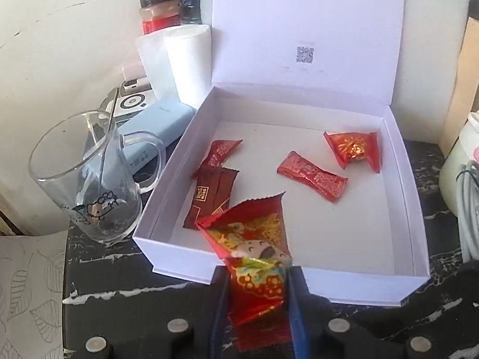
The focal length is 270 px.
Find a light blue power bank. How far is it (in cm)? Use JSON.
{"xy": [167, 117], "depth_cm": 32.5}
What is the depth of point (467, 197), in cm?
8.4
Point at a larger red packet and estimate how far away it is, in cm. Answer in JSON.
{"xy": [249, 235], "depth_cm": 11.9}
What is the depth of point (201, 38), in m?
0.268
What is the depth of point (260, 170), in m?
0.297
